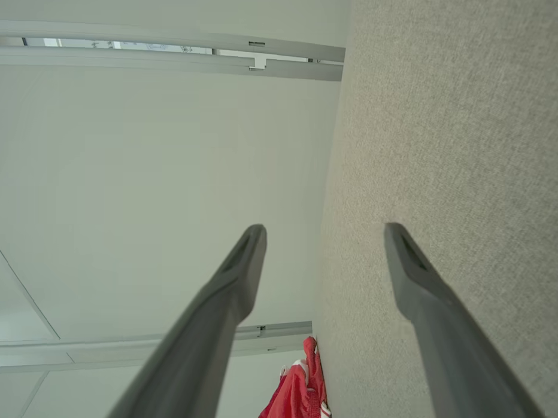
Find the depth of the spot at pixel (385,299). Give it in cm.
25.1
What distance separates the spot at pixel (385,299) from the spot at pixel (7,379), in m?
1.342
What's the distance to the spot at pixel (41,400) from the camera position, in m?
0.953
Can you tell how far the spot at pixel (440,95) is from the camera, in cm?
16.8
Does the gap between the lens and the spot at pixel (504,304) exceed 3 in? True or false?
true
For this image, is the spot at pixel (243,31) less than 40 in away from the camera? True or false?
true
